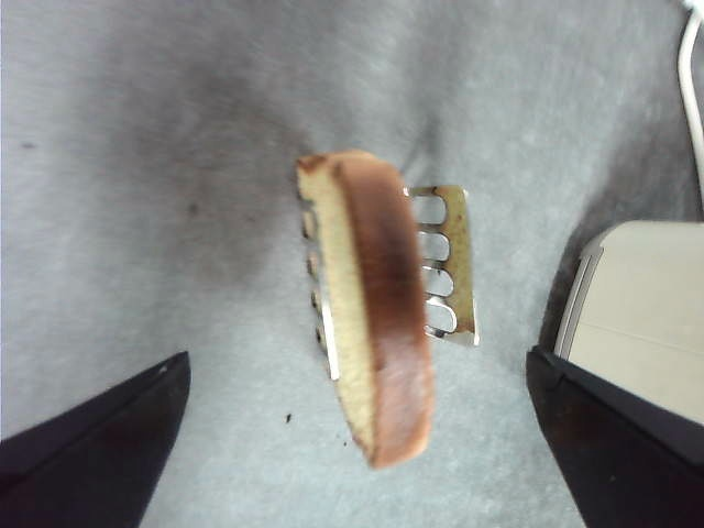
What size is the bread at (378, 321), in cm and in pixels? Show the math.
Physical size ≈ 9.8 cm
Endpoints: (346, 151), (404, 459)
Apparent size = √((404 − 346)² + (459 − 151)²) = 313 px
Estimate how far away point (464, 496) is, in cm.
33.2
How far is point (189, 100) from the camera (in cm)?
24.4
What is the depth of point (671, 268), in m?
0.271
